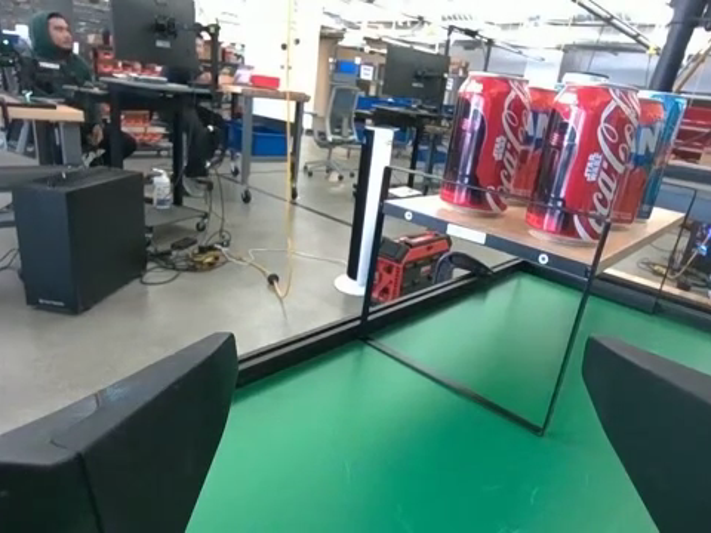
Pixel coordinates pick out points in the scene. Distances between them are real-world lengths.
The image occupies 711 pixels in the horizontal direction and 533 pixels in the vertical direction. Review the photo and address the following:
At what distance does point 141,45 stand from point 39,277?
52.98 inches

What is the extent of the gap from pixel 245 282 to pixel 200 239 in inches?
27.52

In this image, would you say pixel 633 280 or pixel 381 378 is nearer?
pixel 381 378

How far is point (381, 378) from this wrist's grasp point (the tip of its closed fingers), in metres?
0.321

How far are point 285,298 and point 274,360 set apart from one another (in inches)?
79.28

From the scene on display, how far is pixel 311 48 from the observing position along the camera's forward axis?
4.294 metres

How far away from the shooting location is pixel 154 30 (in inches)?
101.05

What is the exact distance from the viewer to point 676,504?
0.078 metres

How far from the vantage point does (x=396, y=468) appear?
1.054 feet

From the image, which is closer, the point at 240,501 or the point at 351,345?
the point at 240,501

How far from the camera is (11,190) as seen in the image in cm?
182.7

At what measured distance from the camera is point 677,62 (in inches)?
36.35

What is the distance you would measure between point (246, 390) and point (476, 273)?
37.8 centimetres

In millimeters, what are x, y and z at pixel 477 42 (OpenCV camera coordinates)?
(1005, -1844, 3916)

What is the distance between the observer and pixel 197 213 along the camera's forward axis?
318.0 cm

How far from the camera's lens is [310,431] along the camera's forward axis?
34.5 cm

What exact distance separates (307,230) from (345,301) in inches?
45.76

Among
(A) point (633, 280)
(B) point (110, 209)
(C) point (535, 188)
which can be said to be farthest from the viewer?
(B) point (110, 209)

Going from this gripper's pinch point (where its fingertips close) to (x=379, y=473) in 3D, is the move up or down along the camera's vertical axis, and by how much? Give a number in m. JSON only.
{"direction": "down", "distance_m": 0.117}

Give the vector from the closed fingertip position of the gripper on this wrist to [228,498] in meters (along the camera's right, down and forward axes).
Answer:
(-0.088, 0.117, 0.175)

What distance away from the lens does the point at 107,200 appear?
6.778 ft

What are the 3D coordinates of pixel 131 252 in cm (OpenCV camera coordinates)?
(-106.9, -6.7, 230.9)

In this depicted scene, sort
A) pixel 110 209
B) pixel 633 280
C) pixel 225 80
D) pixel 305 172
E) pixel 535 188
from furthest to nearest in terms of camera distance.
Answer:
pixel 305 172 > pixel 225 80 > pixel 110 209 > pixel 633 280 > pixel 535 188

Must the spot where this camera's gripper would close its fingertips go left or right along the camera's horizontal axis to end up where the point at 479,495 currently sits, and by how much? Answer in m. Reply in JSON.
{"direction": "right", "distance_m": 0.067}

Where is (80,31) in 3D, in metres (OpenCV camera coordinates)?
(-1.488, -1.271, 2.626)

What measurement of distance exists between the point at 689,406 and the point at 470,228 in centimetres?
31.1
